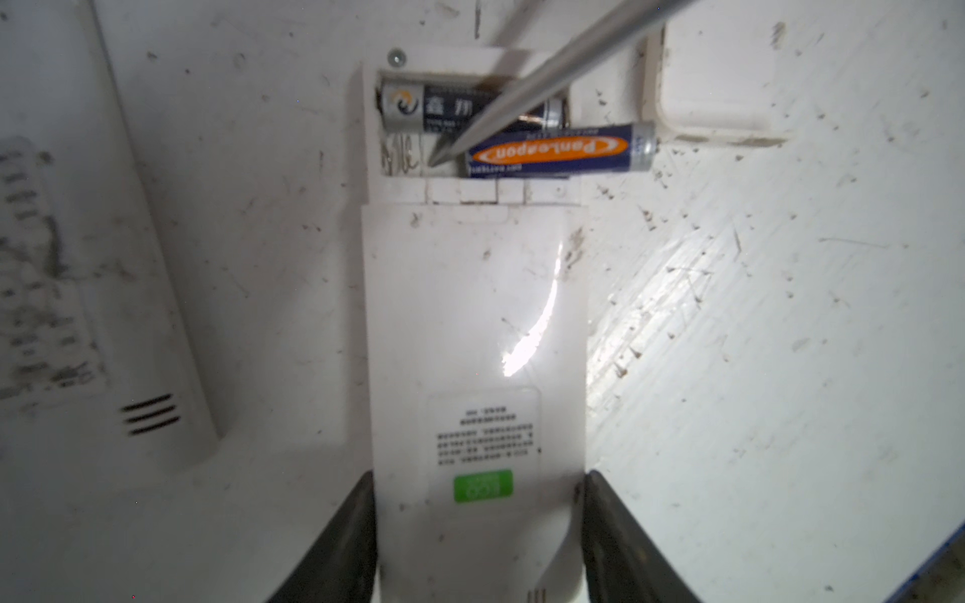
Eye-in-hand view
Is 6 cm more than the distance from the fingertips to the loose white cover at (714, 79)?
No
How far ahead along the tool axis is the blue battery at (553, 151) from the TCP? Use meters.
Something like 0.020 m.
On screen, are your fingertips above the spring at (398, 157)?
No.
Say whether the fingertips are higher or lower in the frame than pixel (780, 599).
In the frame, the fingertips appear higher than pixel (780, 599).
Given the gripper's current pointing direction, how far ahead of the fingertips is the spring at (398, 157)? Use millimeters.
About 28 mm along the axis.
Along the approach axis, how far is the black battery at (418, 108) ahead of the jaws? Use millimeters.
27 mm.
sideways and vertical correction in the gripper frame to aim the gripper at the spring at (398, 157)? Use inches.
Move the gripper 0.8 in left and 3.1 in up.
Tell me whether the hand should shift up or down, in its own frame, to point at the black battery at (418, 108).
The gripper should go up.
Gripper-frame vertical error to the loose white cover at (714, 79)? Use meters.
You'd move 0.095 m up.
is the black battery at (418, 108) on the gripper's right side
No
